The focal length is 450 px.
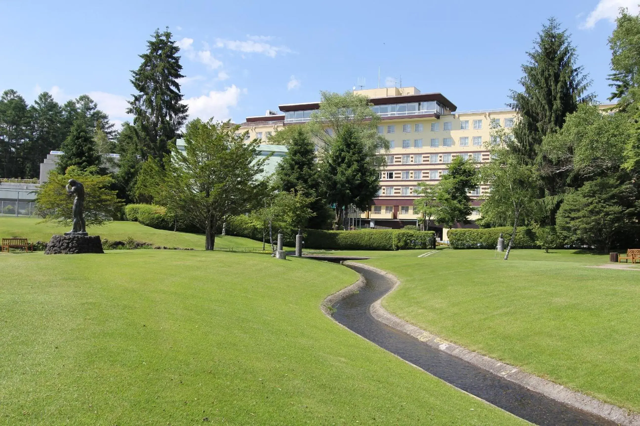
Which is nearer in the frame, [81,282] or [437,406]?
[437,406]

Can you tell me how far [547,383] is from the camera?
11500 millimetres

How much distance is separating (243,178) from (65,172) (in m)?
25.0

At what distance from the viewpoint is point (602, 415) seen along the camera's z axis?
9906mm

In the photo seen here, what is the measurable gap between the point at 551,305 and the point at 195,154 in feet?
90.6

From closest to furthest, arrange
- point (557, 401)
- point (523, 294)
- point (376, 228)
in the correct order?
1. point (557, 401)
2. point (523, 294)
3. point (376, 228)

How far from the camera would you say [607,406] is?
10.0 m

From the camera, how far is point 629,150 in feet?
97.4

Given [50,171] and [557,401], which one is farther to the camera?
[50,171]

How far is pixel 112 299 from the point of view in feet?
40.1

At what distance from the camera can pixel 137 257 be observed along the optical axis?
84.8ft

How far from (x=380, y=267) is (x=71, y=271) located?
2364cm

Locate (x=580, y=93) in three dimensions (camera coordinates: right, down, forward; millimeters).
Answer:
(27367, -12614, 47281)

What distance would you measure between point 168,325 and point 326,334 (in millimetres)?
5168

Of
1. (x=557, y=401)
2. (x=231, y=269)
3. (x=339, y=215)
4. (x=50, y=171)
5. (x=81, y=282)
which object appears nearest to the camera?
(x=557, y=401)

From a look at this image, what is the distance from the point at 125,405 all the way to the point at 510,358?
10.9m

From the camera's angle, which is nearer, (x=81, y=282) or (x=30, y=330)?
(x=30, y=330)

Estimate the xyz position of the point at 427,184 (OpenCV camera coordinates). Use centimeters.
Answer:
(1748, -464, 7319)

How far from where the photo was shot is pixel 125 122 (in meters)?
67.8

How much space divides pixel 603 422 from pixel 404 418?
5.26 m

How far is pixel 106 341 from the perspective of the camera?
8508 mm

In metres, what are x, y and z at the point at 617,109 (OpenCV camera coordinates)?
(32.48, -11.27, 49.09)

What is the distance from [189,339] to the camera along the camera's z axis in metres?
9.65
